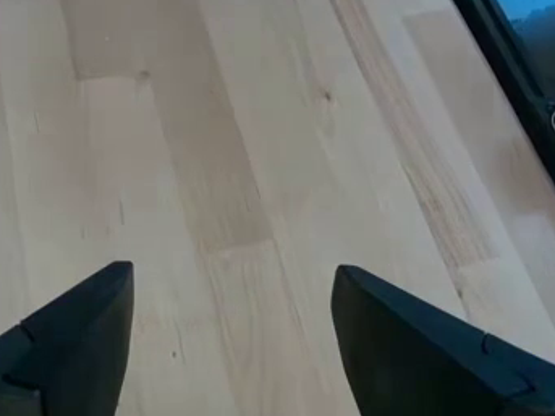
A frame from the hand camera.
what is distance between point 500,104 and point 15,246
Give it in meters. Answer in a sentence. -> The segment joining point 500,104 and point 15,246 has a length of 0.330 m.
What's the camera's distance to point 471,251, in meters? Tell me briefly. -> Looking through the camera, point 471,251 is about 0.337 m away.
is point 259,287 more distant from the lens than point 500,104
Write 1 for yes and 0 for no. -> 0
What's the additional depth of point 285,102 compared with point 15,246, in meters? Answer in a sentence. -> From the camera, point 285,102 is more distant than point 15,246 by 0.072 m.
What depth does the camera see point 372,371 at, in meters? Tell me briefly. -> Judging by eye, point 372,371 is 0.090 m from the camera.
